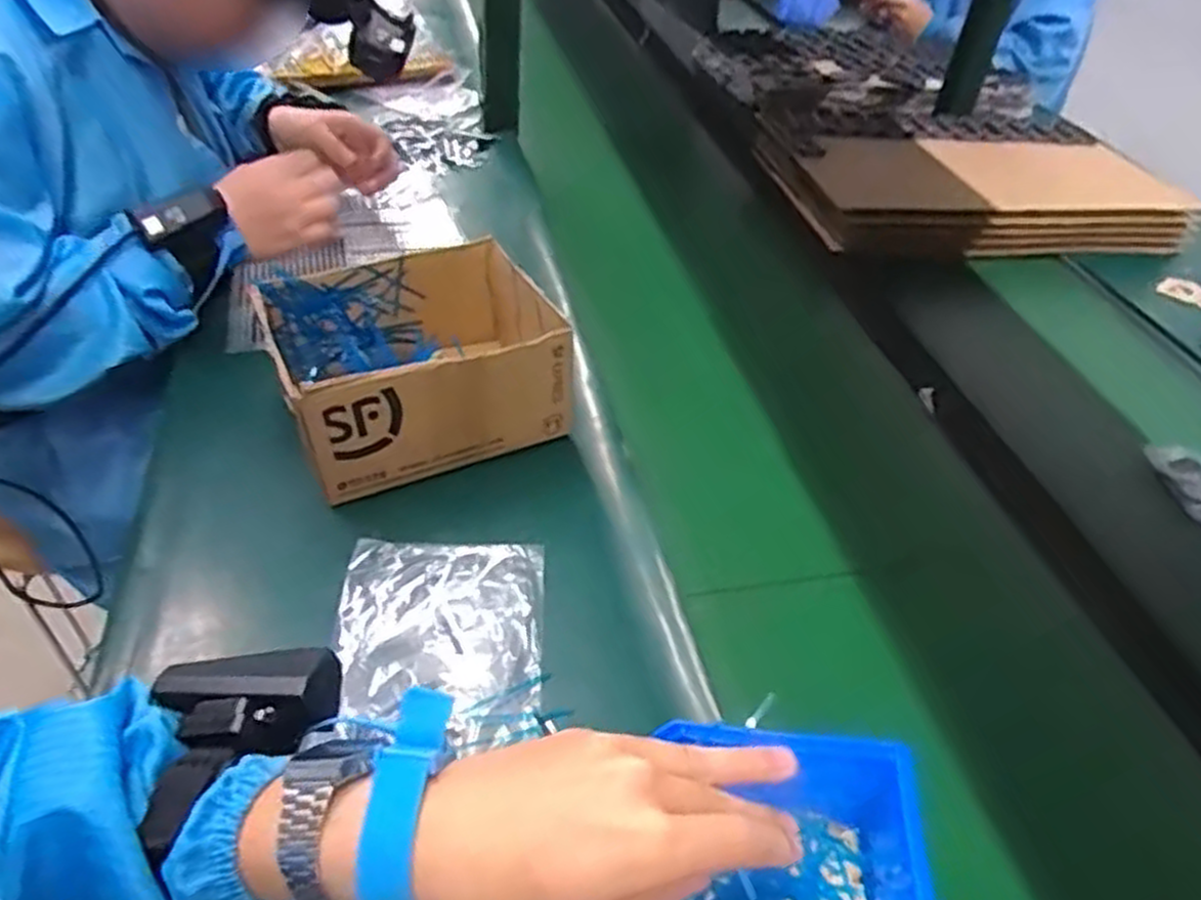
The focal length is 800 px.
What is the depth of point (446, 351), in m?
0.570
